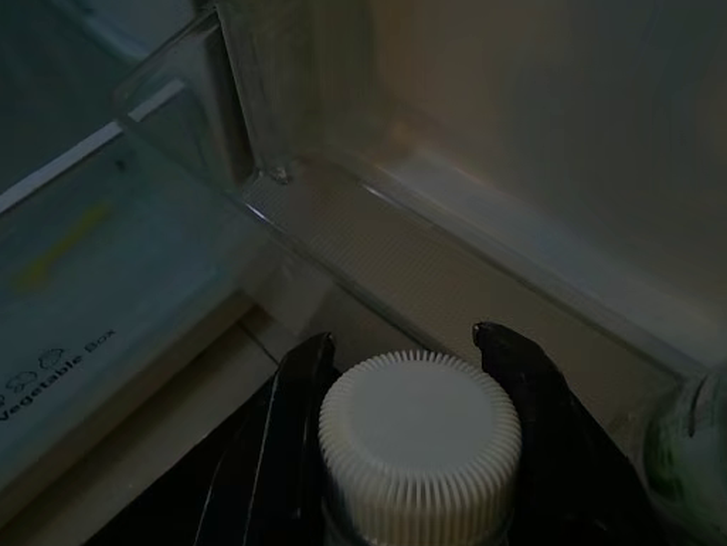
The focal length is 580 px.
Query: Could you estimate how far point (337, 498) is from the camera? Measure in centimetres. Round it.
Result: 7 centimetres
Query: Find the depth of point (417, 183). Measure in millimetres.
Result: 288 millimetres
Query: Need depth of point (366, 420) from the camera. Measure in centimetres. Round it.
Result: 8 centimetres
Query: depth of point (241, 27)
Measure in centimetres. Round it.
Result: 24 centimetres
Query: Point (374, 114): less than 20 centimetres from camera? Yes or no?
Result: no
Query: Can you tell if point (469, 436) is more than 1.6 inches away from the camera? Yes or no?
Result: yes
